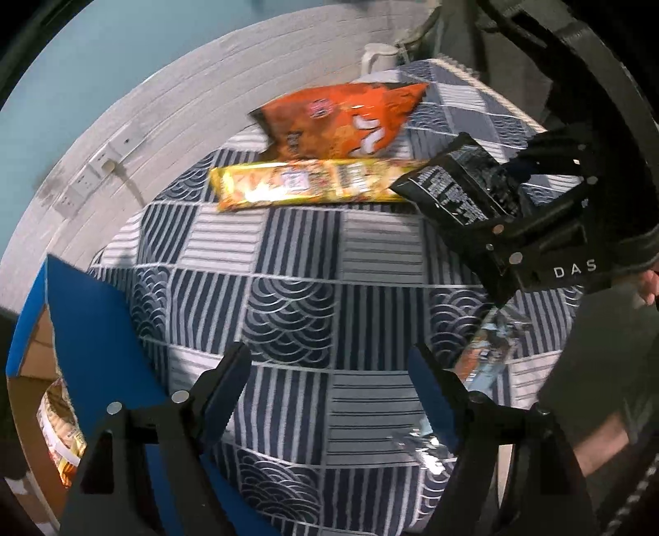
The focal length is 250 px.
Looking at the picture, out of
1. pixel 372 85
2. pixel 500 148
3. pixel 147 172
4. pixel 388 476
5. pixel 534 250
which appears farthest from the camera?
pixel 147 172

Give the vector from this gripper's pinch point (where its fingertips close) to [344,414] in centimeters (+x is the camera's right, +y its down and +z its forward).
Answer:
(1.2, 6.3, 3.2)

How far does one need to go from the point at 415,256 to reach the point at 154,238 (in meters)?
0.256

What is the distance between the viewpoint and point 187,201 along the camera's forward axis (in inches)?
9.04

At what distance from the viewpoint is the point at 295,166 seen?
20.3cm

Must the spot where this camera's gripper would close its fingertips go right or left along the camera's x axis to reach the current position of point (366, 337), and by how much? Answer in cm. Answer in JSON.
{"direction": "right", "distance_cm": 3.0}

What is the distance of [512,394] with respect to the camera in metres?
0.144

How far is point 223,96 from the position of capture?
22.13 inches

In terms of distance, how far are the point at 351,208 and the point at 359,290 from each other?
8.2 centimetres

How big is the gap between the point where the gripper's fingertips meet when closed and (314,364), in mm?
57

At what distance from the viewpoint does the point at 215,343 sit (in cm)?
17.8

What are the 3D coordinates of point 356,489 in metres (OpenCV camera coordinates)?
(0.020, 0.153, 0.136)

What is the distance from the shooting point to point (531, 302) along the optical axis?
0.582ft

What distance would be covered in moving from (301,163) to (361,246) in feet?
0.297

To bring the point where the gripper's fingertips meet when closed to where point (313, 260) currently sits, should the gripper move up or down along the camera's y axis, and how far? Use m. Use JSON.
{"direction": "up", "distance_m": 0.050}

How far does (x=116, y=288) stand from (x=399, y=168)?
0.317m

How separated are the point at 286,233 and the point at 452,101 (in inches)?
13.52

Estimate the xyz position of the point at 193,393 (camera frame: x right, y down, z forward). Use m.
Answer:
(-0.046, 0.040, 0.071)

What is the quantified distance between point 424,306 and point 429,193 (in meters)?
0.096

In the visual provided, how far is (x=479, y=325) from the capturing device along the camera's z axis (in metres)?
0.184

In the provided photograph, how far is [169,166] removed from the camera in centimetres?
62.2

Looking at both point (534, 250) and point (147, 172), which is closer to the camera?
point (534, 250)

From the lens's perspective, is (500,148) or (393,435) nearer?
(393,435)

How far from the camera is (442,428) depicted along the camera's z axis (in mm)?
66

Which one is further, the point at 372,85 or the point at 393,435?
the point at 372,85

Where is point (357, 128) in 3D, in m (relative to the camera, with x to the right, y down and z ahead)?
(0.025, -0.126, 0.186)

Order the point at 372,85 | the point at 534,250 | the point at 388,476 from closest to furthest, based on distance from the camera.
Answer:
the point at 534,250, the point at 388,476, the point at 372,85
